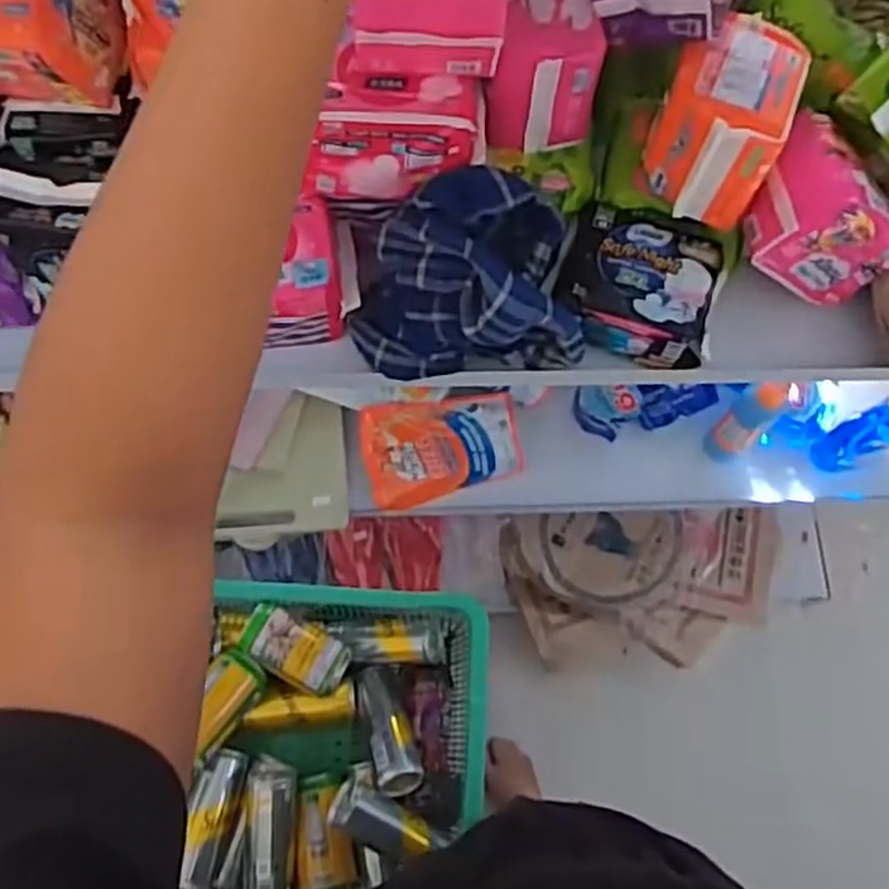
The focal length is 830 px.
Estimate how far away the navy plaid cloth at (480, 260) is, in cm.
63.2
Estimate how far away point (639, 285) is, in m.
0.634
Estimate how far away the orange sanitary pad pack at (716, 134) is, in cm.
60.7
